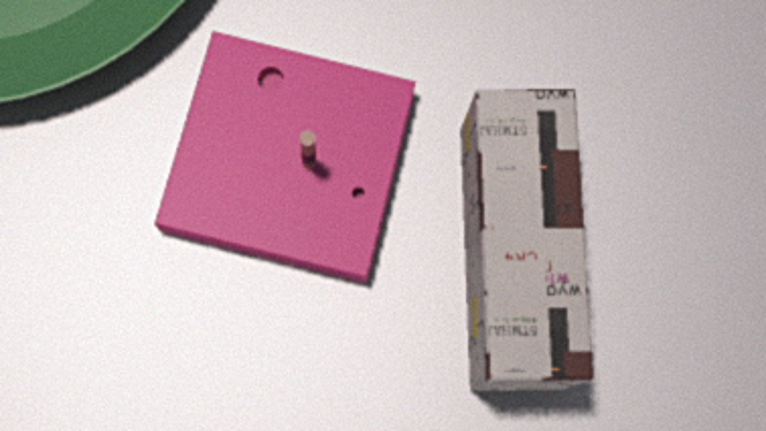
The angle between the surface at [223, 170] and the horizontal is 0°.
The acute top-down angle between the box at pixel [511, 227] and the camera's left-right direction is 89°.
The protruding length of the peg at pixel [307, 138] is 3cm.
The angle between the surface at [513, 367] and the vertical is 88°.
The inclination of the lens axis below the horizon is 79°.
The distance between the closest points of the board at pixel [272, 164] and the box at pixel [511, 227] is 2cm.
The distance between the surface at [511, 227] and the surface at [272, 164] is 8cm.
